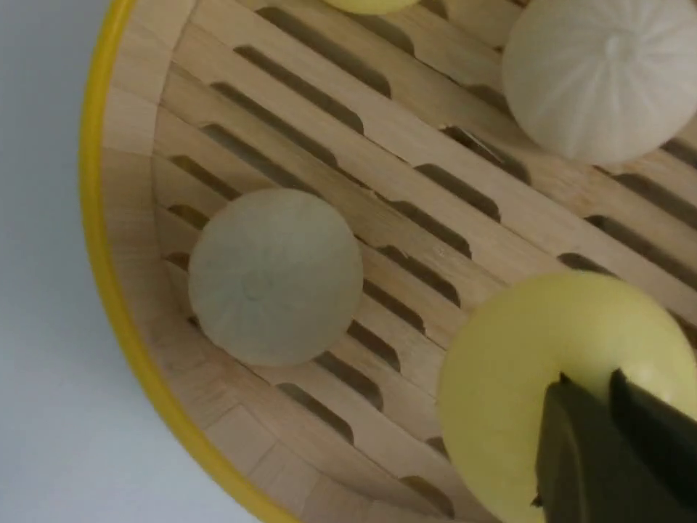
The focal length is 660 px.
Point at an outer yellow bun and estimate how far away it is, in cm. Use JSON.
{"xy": [573, 324], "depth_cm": 11.5}
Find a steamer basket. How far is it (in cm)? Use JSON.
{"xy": [256, 93], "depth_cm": 21.8}
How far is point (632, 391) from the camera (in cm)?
10.2
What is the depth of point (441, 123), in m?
0.206
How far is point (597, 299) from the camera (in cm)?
11.7
